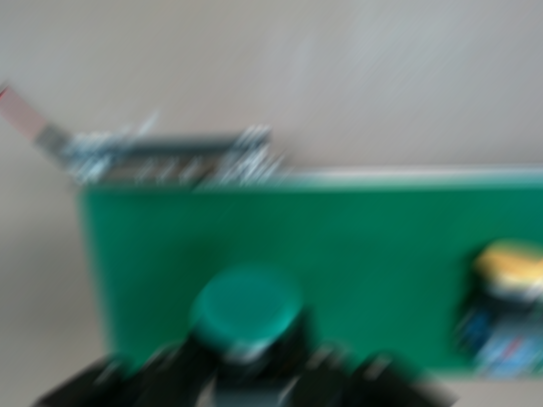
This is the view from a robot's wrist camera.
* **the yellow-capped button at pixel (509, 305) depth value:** 20.8 centimeters
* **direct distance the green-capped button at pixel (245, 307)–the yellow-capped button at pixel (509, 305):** 18.1 centimeters
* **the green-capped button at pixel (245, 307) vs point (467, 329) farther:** point (467, 329)
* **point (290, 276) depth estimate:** 22.0 centimeters
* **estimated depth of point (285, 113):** 26.0 centimeters
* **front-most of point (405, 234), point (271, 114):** point (405, 234)
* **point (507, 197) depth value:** 20.6 centimeters
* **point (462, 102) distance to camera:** 25.9 centimeters
